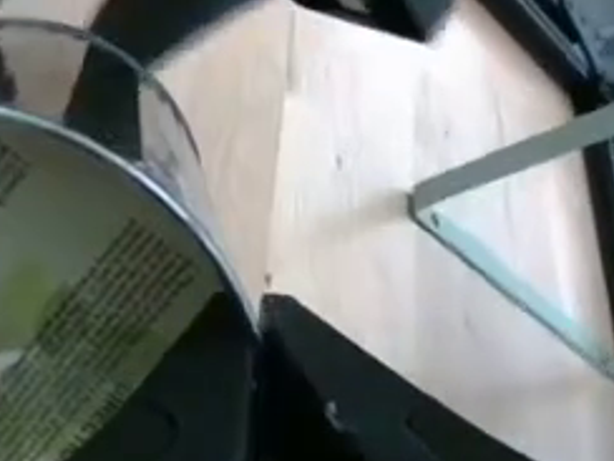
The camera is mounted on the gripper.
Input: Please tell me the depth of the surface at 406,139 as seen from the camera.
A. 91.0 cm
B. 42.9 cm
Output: B
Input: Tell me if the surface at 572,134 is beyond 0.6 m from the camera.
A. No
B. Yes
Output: A
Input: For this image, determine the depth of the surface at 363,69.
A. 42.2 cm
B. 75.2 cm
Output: A
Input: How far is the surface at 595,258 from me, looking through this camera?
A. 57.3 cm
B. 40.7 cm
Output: A
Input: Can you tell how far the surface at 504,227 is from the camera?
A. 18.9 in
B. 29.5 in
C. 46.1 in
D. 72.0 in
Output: A
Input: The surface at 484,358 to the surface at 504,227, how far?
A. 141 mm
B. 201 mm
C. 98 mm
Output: C
